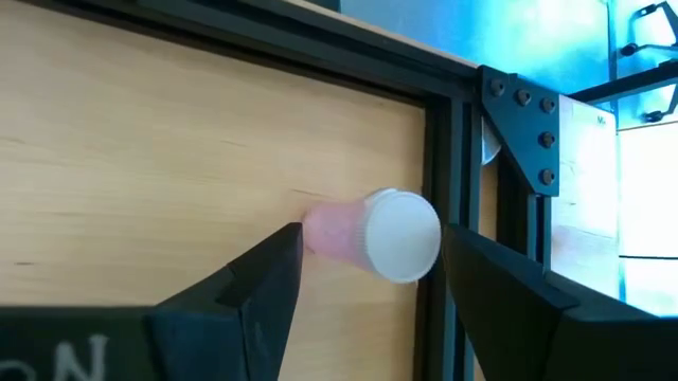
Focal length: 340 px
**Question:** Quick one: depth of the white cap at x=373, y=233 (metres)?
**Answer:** 0.098 m.

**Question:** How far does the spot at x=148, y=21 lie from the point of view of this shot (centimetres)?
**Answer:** 13.4 cm.

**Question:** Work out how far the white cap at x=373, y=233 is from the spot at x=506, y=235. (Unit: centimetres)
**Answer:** 13.4 cm.

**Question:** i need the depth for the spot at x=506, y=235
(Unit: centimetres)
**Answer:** 19.8 cm.

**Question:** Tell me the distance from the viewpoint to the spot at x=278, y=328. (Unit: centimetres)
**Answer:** 8.3 cm.

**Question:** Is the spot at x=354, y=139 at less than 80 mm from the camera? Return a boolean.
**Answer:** False

